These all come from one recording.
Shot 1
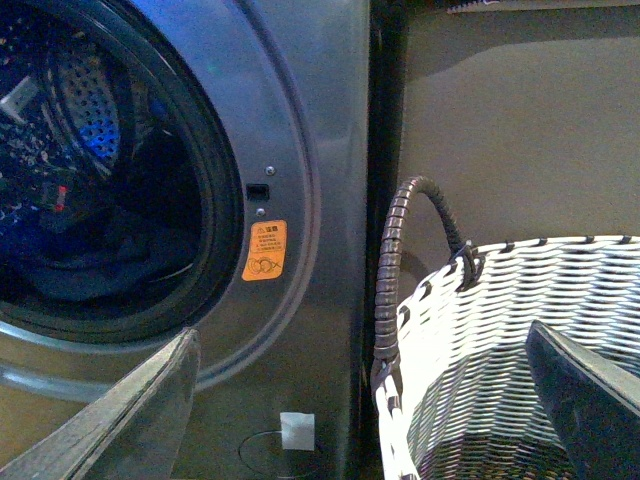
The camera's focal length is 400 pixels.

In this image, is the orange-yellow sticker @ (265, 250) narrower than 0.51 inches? Nope.
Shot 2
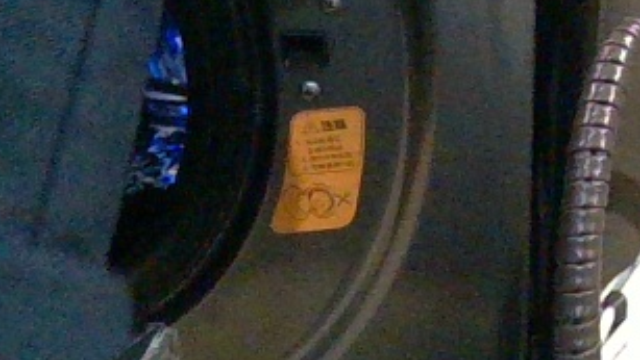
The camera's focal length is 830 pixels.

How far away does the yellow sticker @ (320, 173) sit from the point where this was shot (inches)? 14.0
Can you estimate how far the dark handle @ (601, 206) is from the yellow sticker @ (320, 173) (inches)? 7.0
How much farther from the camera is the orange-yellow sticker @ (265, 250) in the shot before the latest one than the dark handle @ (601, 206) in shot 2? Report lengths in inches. 6.1
